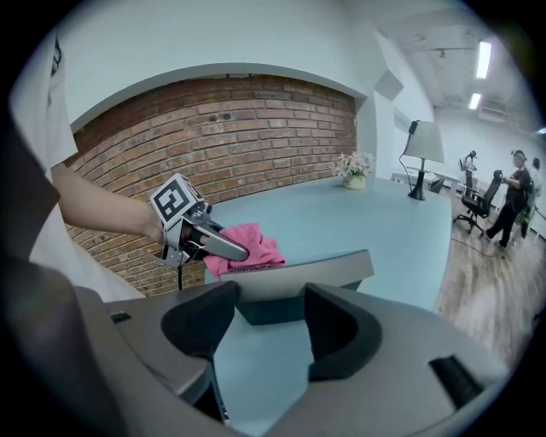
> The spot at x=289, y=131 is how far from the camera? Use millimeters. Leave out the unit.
678
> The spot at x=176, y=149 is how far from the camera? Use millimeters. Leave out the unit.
488
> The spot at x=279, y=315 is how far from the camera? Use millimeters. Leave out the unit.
132
